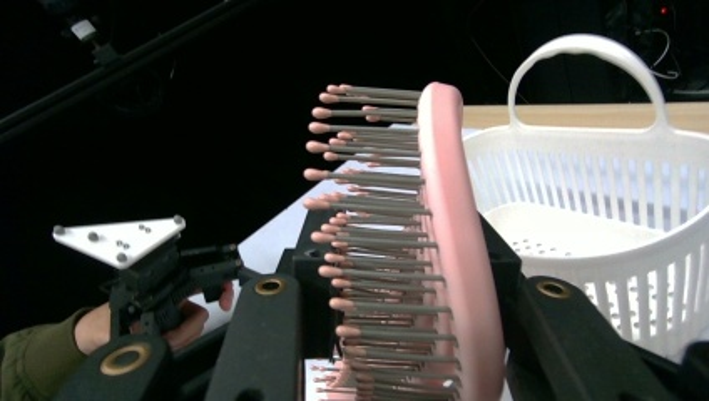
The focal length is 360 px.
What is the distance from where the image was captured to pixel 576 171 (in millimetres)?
244

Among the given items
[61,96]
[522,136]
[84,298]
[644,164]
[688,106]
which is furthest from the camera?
[84,298]

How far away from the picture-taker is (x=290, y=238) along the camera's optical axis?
1.625 feet

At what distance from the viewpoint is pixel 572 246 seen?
0.860ft

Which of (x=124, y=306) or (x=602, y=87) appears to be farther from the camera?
(x=602, y=87)

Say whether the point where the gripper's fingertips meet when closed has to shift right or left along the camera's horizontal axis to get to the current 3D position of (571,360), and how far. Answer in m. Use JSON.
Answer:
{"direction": "right", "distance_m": 0.023}

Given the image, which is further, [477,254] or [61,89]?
[61,89]

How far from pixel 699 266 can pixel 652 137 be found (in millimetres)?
72

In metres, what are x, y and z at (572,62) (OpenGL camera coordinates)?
(0.705, 0.444, -1.163)

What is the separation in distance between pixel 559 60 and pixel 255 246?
3.860 ft

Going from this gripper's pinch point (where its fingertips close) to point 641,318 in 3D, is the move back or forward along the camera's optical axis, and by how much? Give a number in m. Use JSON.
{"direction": "forward", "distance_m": 0.060}

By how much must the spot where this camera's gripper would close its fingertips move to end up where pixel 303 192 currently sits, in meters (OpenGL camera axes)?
(-0.170, 0.030, -1.048)

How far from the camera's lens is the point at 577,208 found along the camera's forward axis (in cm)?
26.3

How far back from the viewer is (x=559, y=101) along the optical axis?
4.159 feet

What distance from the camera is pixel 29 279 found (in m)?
0.851

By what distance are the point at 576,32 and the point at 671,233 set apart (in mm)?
1224

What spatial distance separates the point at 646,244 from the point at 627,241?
4.33 inches

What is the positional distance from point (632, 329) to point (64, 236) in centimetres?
38.1

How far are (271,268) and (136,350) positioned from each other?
0.412 meters

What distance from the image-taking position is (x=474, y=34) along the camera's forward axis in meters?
1.280

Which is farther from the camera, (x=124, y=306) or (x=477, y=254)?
(x=124, y=306)

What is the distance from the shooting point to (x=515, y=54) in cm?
125.1

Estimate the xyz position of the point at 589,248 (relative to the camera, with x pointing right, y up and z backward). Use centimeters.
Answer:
(16.6, -3.4, -25.4)

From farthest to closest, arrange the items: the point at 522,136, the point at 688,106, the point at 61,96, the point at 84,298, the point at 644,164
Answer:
the point at 84,298 > the point at 61,96 > the point at 688,106 > the point at 522,136 > the point at 644,164

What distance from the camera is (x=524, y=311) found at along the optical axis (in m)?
0.069

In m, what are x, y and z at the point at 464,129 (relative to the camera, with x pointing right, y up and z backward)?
(0.160, 0.103, -0.527)

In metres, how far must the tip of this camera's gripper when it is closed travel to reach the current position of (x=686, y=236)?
0.130
